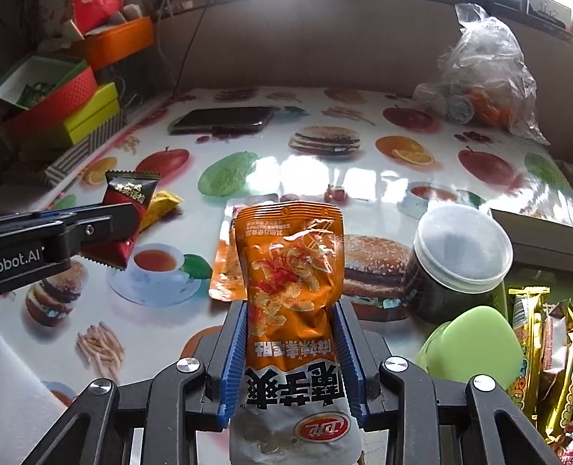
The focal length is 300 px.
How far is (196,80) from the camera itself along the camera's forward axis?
599mm

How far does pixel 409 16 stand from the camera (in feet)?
1.35

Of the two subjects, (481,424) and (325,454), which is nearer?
(481,424)

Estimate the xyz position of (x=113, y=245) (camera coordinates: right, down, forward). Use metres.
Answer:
(-0.095, 0.007, 0.144)

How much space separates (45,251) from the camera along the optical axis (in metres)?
0.08

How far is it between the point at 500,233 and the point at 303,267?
0.14m

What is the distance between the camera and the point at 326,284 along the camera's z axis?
12.3 cm

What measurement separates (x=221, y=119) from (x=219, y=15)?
0.978 ft

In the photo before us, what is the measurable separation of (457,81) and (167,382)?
0.51 meters

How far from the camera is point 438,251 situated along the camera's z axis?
0.533 ft

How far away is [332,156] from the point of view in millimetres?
349

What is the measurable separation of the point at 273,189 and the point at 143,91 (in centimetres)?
53.1

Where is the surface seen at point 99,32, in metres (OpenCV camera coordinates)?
(-0.377, -0.401, 0.410)

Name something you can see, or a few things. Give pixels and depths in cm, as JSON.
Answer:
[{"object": "green container", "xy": [473, 342], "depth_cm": 11.5}, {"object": "lidded jar", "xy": [454, 269], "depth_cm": 15.2}, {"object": "orange snack pouch", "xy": [289, 269], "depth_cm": 12.4}]

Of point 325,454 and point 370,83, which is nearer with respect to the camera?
point 325,454

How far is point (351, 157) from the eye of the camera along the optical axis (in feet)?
1.13

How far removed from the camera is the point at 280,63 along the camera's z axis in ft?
1.80

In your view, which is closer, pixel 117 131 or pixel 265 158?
pixel 265 158
